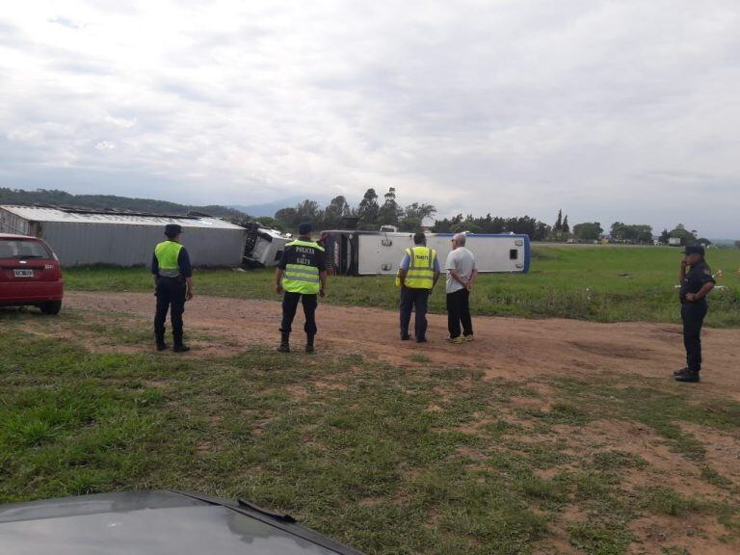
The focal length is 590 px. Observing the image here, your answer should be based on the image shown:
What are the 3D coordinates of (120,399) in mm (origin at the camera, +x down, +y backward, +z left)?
(1137, -5508, 2324)

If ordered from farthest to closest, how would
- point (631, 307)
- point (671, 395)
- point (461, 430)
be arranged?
point (631, 307)
point (671, 395)
point (461, 430)

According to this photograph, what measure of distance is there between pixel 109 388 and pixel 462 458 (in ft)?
11.5

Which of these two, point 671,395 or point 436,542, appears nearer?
point 436,542

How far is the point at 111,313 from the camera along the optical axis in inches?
448

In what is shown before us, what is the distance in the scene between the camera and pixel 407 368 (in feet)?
24.3

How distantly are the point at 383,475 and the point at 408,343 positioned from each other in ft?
17.0

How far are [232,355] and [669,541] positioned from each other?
548 cm

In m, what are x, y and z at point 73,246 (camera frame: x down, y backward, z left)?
(-1.25, -23.53, 11.81)

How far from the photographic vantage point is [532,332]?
11.4m

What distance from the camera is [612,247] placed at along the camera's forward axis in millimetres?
65125

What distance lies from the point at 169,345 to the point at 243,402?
115 inches

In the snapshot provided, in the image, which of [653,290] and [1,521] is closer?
[1,521]

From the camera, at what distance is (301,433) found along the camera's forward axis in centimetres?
495

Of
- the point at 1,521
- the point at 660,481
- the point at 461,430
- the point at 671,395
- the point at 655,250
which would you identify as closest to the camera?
the point at 1,521

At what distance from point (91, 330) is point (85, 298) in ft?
20.5

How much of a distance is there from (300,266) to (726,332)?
9.84 metres

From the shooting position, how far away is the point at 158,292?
765cm

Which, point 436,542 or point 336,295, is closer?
point 436,542

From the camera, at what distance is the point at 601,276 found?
27875 mm

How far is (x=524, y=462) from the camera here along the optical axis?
4594 mm

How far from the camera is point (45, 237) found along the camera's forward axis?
22.8m

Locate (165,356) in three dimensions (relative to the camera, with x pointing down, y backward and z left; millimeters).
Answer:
(979, -7363, 2554)
